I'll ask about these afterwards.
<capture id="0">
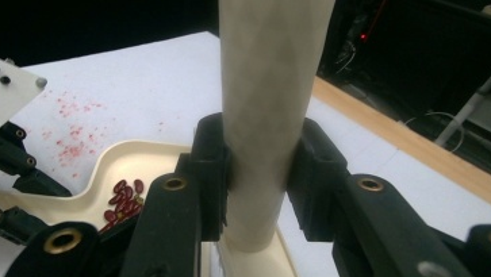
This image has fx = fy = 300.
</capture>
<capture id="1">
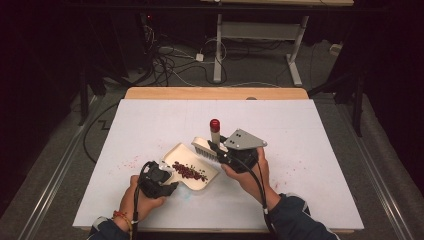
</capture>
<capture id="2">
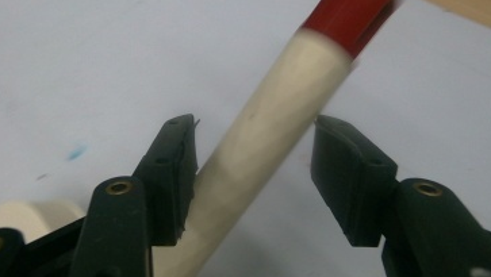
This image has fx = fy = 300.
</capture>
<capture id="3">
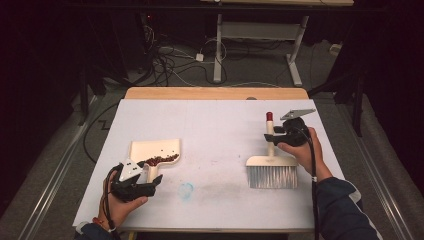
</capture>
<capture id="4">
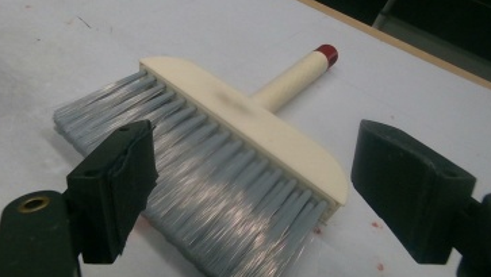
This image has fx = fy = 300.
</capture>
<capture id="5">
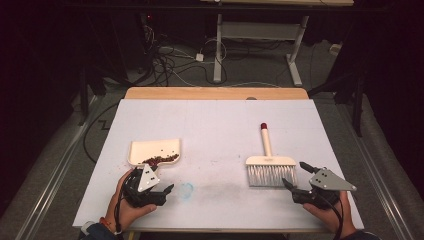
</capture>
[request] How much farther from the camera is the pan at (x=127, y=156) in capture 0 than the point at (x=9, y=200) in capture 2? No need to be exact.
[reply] 12 cm
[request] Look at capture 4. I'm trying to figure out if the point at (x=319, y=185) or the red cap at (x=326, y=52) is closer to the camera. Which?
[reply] The point at (x=319, y=185)
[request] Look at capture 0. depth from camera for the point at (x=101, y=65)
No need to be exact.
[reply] About 41 cm
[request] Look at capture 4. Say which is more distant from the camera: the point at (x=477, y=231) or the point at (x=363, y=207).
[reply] The point at (x=363, y=207)
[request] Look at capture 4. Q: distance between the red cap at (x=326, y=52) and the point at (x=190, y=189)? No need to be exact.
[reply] About 20 cm
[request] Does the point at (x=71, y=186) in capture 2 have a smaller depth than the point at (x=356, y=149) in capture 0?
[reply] Yes
